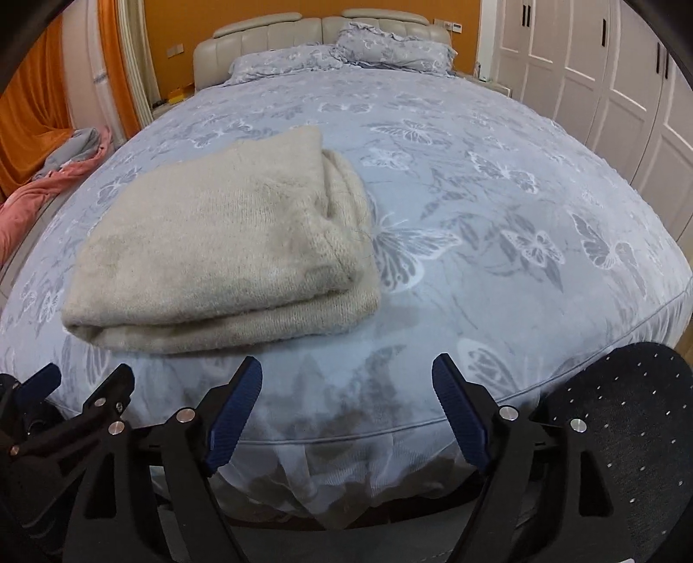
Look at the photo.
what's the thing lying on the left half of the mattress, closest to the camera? It's a folded knit garment or blanket, probably a sweater.
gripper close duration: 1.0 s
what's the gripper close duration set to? The gripper close duration is 1.0 s.
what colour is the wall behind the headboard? orange-brown
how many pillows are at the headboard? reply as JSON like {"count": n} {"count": 2}
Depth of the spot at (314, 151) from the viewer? 199 millimeters.
